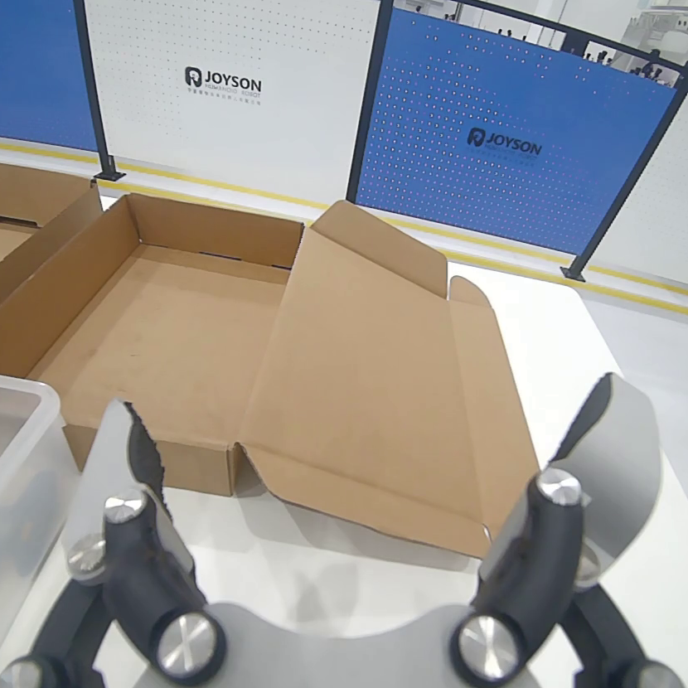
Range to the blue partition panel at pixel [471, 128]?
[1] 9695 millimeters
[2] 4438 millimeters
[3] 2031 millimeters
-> [3]
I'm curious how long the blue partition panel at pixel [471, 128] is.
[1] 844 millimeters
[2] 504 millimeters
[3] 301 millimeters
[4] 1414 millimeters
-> [4]
